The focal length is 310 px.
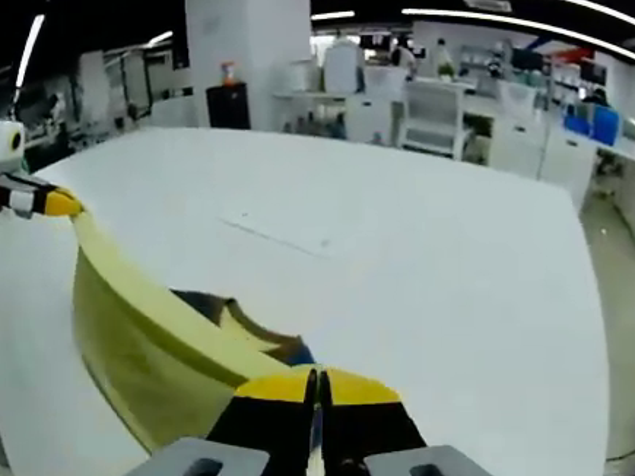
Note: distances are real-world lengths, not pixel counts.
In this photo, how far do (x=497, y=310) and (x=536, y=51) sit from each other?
6.180 metres

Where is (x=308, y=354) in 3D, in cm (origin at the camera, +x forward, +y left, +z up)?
(32.7, 0.9, -12.9)

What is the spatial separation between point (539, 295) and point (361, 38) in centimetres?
552.7

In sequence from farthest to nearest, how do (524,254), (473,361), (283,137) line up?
(283,137), (524,254), (473,361)

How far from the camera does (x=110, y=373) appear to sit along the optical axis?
0.233m

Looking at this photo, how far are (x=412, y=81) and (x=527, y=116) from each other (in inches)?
34.33

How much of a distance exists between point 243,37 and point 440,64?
3.447 metres

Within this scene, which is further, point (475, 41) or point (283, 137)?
point (475, 41)

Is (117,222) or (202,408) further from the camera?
(117,222)

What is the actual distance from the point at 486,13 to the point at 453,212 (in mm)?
6041

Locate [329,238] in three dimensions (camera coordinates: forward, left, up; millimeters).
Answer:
(533, -20, -2)

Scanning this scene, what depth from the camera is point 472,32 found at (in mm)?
4284

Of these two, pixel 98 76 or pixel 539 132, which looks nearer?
pixel 539 132

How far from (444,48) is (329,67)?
3608 millimetres

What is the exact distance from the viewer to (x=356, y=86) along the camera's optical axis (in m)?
2.322

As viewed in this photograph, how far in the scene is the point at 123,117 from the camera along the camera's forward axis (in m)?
4.634

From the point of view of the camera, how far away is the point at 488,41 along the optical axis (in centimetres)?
422.2

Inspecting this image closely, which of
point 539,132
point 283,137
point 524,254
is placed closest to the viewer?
point 524,254

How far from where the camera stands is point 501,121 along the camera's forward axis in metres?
1.733

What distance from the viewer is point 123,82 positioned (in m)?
4.450

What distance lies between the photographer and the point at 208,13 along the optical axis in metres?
2.682

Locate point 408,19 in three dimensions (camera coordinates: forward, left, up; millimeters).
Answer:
(4625, -1767, 4093)

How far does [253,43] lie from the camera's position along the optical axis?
264.2 centimetres
